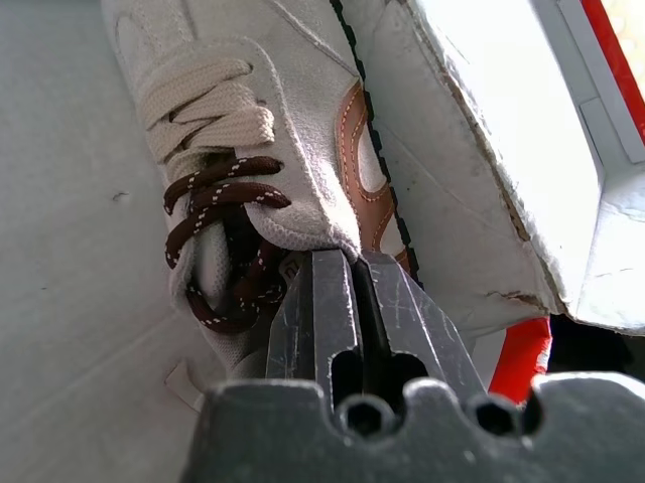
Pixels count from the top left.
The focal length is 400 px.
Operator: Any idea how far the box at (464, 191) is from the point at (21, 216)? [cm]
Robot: 14.3 cm
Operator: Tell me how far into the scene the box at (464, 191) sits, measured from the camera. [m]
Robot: 0.116 m
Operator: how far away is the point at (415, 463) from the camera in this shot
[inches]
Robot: 1.7 in
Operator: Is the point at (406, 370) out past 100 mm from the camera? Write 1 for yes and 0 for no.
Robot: 0
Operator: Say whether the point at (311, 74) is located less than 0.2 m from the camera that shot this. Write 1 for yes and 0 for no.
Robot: 1
